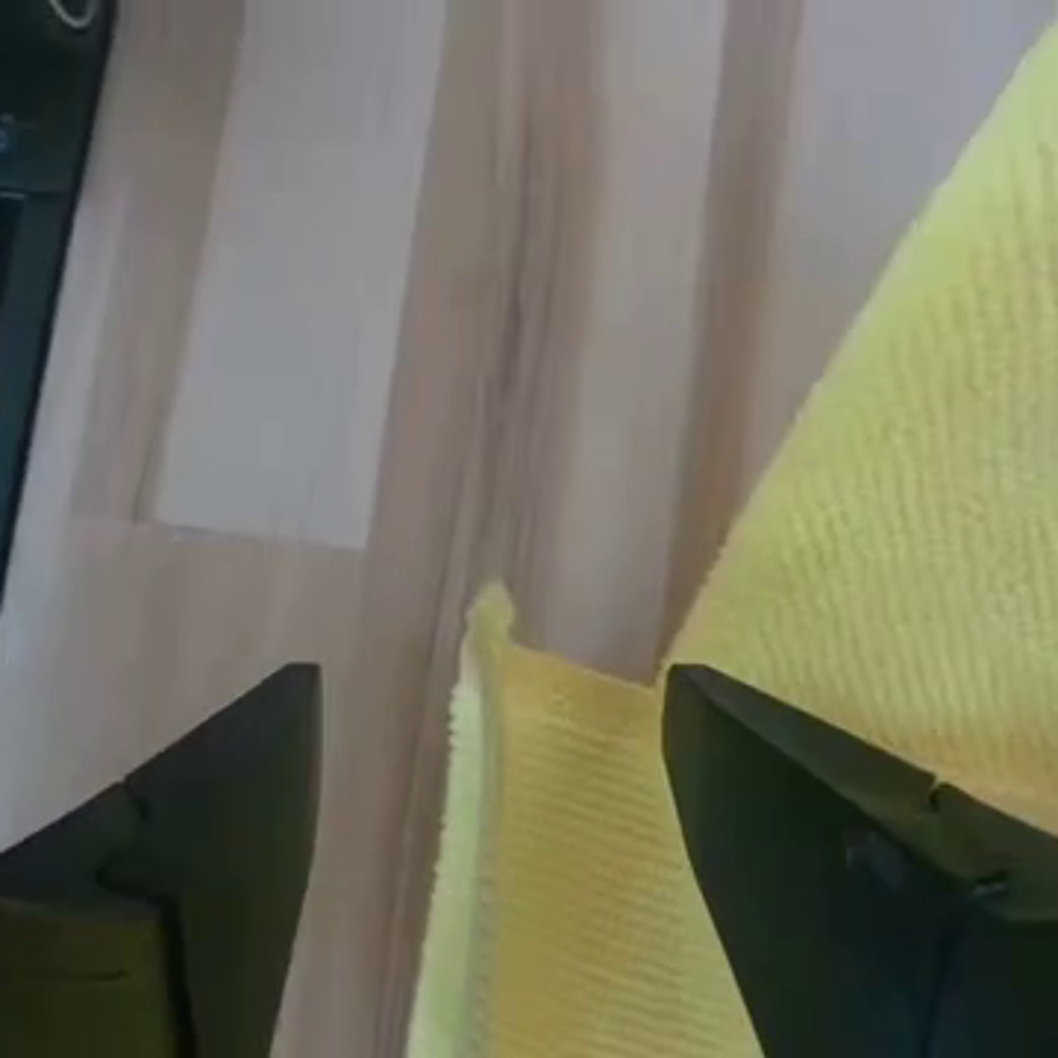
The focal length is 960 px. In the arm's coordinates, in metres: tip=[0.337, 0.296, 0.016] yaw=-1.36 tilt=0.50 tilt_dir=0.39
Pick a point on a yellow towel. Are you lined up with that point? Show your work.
Yellow towel: at (1024, 583)
Going straight down, the gripper lands at: (496, 691)
Error right in the image ≈ 0.068 m
Error up in the image ≈ 0.014 m
Image right, in the arm's axes = (cos(yaw), sin(yaw)) = (cos(-1.36), sin(-1.36)) = (0.209, -0.978)
Image up, in the arm's axes = (-sin(yaw), cos(yaw)) = (0.978, 0.209)
Move = error right × image right + error up × image up = 0.068 × (0.209, -0.978) + 0.014 × (0.978, 0.209) = (0.028, -0.064) m
Goal = tip + move = (0.337, 0.296) + (0.028, -0.064) = (0.365, 0.232) m
Length of the move = √(0.028² + (-0.064)²) = 0.070 m
Lined up (within 0.02 m)? 0.070 ≥ 0.02, so no
